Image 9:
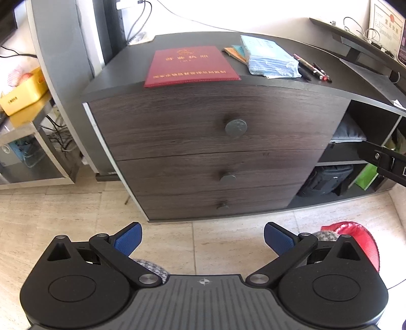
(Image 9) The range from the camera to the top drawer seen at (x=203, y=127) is 37.8 cm.
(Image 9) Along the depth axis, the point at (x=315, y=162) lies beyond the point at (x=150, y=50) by 11.4 cm.
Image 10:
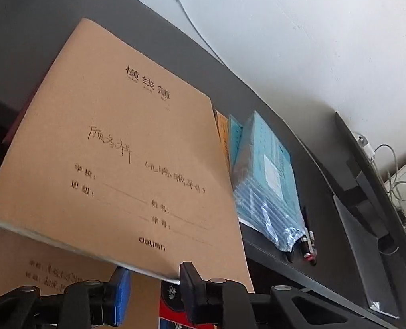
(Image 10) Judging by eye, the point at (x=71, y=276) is 24.5 cm from the camera.
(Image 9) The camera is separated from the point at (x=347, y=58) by 50.6 cm.
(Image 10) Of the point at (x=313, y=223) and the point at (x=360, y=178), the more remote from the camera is the point at (x=360, y=178).
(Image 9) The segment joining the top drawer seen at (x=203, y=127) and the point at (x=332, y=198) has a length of 75.4 cm.
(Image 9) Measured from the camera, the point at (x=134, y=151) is 41.4 cm away.
